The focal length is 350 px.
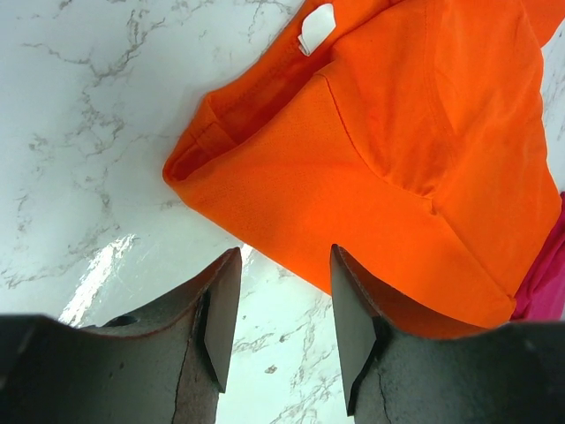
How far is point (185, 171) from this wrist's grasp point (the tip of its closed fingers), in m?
0.068

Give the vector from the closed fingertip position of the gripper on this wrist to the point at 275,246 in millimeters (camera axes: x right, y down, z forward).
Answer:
(-6, 3, 69)

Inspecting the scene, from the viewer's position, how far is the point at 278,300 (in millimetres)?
240

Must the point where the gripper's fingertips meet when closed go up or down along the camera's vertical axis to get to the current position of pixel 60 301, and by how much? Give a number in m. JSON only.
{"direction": "down", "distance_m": 0.022}

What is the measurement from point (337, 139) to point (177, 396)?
0.580 ft

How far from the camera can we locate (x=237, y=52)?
175 millimetres

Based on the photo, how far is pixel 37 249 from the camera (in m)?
0.145

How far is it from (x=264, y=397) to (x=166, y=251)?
14.9cm

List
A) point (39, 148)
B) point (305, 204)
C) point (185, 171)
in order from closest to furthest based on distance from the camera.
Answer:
point (39, 148) → point (185, 171) → point (305, 204)

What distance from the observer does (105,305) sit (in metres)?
0.168

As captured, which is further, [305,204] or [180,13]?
[305,204]

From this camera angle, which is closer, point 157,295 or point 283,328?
point 157,295

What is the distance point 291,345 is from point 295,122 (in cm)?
16.6

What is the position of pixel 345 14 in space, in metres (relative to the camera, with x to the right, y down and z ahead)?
(0.035, -0.120, 0.207)

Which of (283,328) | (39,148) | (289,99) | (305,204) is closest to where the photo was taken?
(39,148)

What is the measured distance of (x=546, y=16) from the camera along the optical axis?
341 mm

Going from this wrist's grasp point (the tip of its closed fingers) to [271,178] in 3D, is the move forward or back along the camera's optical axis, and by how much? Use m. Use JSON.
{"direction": "forward", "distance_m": 0.051}

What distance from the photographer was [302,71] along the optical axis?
7.83 inches

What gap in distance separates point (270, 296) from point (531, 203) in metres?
0.431

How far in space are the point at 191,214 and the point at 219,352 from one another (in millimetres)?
96

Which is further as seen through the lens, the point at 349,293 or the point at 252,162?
the point at 252,162

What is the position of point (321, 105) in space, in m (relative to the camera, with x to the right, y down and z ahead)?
(0.019, -0.061, 0.196)

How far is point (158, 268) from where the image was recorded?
0.180m

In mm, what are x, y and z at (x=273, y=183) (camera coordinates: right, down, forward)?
(-8, -17, 202)

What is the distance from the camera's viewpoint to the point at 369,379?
0.261 ft

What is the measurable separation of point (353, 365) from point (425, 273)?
0.283 m

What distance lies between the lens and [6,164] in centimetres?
13.1
